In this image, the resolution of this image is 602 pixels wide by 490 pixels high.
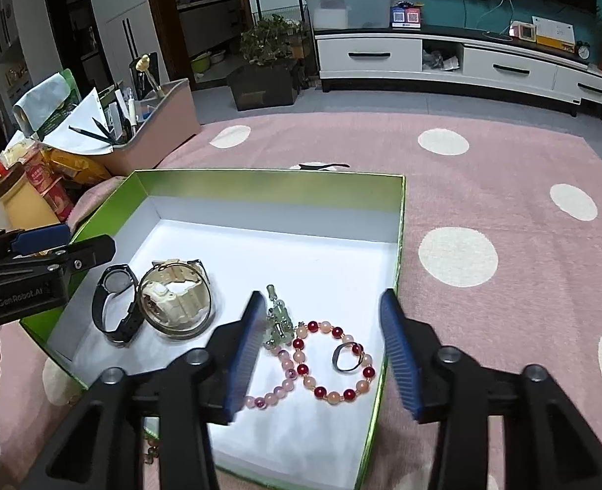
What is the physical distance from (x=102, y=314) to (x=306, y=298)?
20.0 centimetres

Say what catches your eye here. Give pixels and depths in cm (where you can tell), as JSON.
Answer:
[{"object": "dark ring", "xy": [347, 357]}, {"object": "cream watch", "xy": [176, 295], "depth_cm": 21.7}, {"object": "black watch", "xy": [114, 305], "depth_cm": 26.0}, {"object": "jade pendant", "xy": [278, 320], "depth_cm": 21.0}, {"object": "green box", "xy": [389, 216], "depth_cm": 23.6}]

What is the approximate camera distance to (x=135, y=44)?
198.2cm

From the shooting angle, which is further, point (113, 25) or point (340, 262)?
point (113, 25)

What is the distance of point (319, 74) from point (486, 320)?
74.46 inches

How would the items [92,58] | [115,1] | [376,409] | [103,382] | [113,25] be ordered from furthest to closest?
[92,58] > [113,25] > [115,1] > [376,409] > [103,382]

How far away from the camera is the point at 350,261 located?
0.835 feet

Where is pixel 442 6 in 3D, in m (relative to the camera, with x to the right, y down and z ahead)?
(0.838, -1.440, 1.272)

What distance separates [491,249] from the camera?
235 millimetres

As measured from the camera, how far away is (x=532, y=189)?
0.273m

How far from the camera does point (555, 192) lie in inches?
10.33

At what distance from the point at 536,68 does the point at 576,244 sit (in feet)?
5.496

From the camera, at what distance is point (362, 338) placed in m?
0.206

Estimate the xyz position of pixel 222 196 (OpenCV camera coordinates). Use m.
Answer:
(-0.074, -0.044, 0.276)

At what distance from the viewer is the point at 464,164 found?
1.060 ft

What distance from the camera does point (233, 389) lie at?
0.239 feet

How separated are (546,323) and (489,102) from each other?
1722 mm

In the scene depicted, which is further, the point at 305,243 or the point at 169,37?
the point at 169,37
